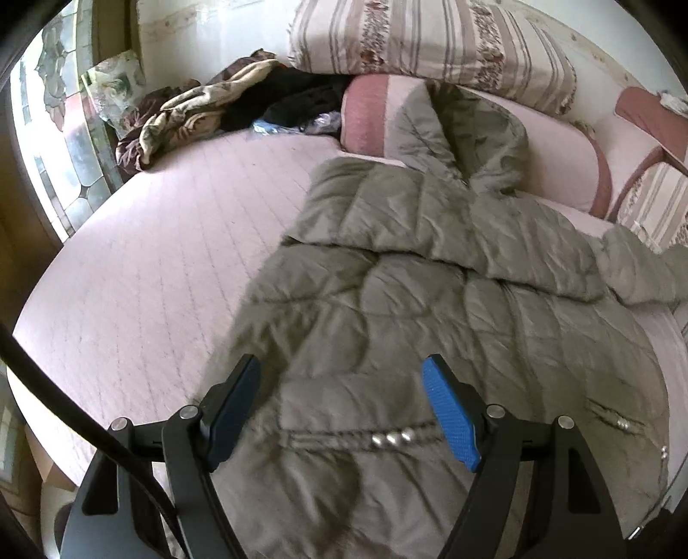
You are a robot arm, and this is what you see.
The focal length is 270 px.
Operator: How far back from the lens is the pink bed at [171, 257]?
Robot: 29.5 centimetres
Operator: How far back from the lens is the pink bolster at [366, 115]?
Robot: 52.5 centimetres
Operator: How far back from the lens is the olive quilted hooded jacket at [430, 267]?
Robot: 24.8 centimetres
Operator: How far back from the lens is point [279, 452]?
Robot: 14.1 centimetres
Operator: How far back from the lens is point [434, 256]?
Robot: 25.2 centimetres
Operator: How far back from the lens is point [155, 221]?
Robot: 35.4 centimetres
